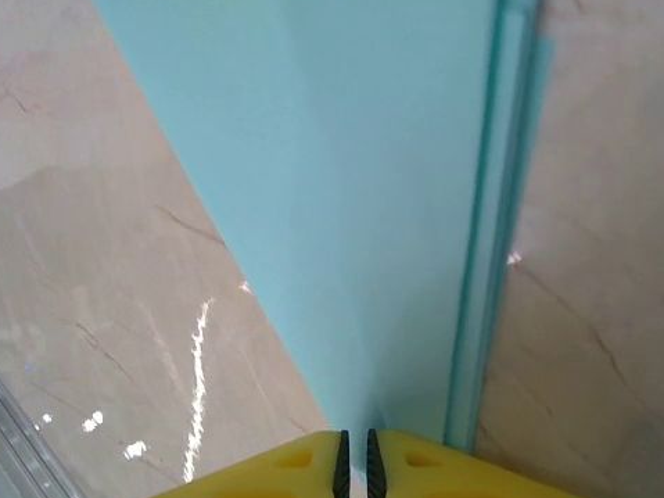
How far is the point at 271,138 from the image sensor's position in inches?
3.53

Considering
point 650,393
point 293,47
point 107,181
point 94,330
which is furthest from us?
point 94,330

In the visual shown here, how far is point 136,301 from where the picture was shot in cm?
14.2

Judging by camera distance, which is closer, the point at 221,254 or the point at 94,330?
the point at 221,254

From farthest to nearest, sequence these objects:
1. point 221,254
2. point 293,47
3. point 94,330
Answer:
point 94,330
point 221,254
point 293,47

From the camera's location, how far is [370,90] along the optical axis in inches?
2.88

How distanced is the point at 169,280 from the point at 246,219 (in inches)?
1.43

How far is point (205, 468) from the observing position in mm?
142

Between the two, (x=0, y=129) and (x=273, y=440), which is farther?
(x=0, y=129)

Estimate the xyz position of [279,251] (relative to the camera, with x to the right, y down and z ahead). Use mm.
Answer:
(-9, 0, 97)

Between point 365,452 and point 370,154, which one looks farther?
point 365,452

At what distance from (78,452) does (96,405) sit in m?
0.043

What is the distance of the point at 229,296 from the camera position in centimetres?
11.2

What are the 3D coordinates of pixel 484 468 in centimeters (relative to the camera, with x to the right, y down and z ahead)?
(2.1, 3.0, 7.4)

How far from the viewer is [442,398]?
8.0 centimetres

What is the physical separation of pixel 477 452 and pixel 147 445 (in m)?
0.118

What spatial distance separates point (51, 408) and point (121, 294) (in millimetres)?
104

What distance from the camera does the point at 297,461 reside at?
0.080 metres

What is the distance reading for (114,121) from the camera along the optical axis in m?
0.123

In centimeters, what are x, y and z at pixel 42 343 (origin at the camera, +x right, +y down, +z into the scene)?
(-10.7, 3.5, 20.4)

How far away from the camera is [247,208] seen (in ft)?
0.326
